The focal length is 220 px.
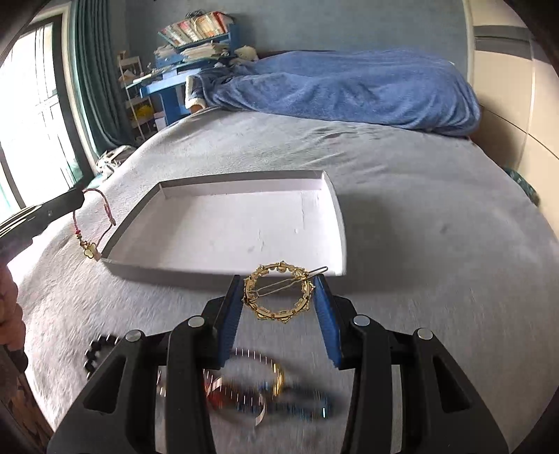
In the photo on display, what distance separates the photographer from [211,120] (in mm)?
790

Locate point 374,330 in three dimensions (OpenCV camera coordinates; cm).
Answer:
(3.5, 3.6, 6.5)

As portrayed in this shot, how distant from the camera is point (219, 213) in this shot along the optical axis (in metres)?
0.312

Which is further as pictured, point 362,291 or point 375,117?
point 375,117

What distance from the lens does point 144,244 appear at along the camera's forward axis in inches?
10.69

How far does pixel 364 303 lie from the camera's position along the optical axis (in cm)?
18.9

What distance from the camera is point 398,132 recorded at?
0.615 m

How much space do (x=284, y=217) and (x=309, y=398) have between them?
221 mm

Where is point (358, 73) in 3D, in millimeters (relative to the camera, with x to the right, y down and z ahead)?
(367, -698, 729)

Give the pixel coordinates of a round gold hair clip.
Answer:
(278, 297)

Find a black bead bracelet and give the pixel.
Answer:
(98, 349)

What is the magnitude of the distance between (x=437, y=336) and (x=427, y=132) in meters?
0.843

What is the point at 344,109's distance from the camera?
29.12 inches

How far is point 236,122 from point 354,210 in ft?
2.108

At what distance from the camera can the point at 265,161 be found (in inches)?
17.64

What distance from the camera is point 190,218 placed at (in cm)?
31.0

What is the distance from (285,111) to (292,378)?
921 millimetres

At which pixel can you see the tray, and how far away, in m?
[227,227], 0.286 m

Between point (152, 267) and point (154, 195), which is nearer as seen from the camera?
point (152, 267)

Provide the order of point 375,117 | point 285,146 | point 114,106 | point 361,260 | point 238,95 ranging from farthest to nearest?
point 114,106, point 238,95, point 375,117, point 285,146, point 361,260
